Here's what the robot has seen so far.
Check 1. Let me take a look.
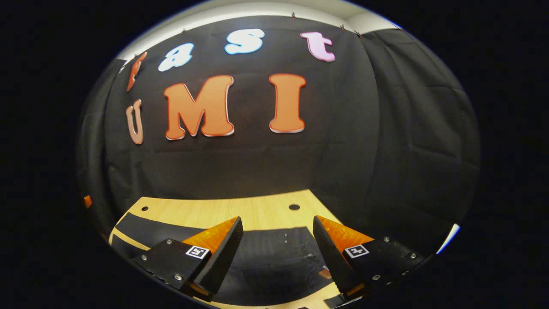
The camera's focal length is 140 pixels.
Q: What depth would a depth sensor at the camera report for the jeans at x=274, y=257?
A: about 312 mm
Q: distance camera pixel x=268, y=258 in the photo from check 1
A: about 310 mm
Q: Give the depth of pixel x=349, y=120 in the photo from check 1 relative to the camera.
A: about 665 mm
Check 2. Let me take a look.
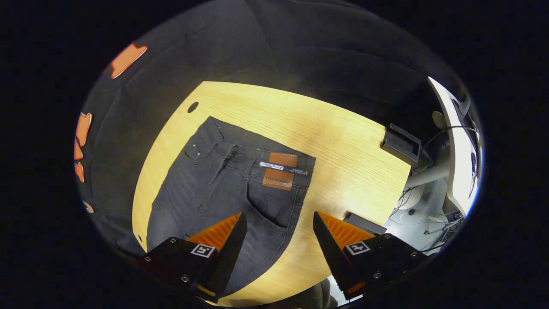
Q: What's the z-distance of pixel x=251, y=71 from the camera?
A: about 569 mm
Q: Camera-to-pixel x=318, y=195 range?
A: about 200 mm
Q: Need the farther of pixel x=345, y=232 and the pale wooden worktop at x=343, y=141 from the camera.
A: the pale wooden worktop at x=343, y=141
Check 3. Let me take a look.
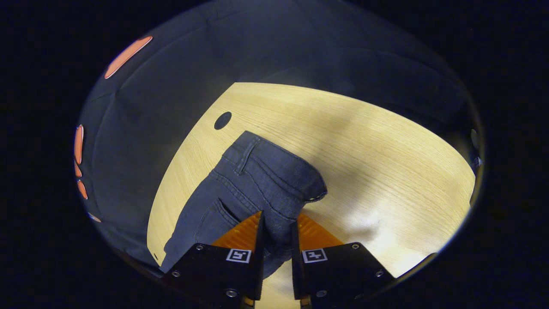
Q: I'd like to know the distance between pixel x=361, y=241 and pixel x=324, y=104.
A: about 241 mm
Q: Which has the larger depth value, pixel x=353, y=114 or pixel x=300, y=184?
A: pixel x=353, y=114
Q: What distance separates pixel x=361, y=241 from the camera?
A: about 108 mm
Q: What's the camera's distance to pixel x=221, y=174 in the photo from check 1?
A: about 679 mm
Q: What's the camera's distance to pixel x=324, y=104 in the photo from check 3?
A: about 216 mm
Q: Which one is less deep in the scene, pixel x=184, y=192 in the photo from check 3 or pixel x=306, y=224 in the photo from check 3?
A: pixel x=306, y=224 in the photo from check 3
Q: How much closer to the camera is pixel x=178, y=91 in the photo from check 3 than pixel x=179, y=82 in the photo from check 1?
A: 182 mm
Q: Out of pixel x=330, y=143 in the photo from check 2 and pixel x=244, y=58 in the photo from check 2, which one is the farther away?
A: pixel x=244, y=58 in the photo from check 2
